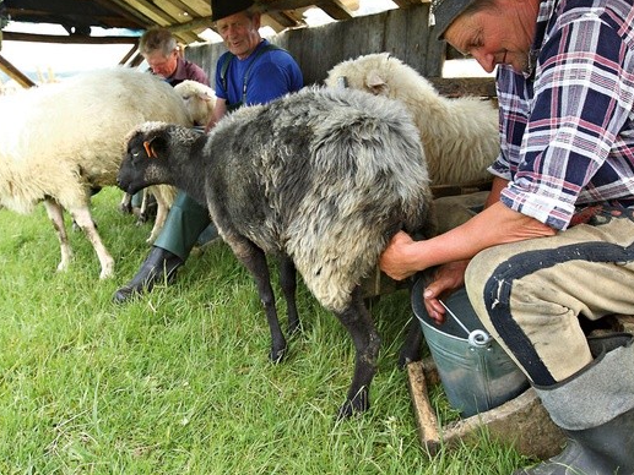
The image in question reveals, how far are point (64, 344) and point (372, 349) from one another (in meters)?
1.80

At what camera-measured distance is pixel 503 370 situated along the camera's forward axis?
2.25 meters

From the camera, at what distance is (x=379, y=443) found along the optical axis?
243 centimetres

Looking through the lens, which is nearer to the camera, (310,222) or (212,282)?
(310,222)

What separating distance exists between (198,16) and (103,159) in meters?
2.76

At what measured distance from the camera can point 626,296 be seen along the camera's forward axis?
1973mm

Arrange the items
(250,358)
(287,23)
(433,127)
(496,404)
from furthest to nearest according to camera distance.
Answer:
(287,23) → (433,127) → (250,358) → (496,404)

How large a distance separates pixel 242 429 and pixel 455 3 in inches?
74.7

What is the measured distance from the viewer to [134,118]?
14.9 feet

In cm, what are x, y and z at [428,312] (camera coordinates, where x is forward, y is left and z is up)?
(248, -49, -33)

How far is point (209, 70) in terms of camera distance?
310 inches

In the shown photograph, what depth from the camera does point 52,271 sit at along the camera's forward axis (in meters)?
4.52

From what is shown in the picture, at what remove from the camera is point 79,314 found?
11.7 ft

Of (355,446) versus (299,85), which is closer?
(355,446)

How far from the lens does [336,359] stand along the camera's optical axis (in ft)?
9.85

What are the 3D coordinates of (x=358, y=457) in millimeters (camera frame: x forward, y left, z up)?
(2300, -170, -897)

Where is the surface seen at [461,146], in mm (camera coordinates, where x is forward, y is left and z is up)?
(3818, -974, 615)

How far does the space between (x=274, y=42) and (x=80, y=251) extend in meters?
2.84

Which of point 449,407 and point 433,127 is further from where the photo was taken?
point 433,127

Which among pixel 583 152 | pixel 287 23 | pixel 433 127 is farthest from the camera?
pixel 287 23

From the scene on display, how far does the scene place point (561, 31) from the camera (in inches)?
70.8

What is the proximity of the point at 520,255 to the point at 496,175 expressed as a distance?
0.82m

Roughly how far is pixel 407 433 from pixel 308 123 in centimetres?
144
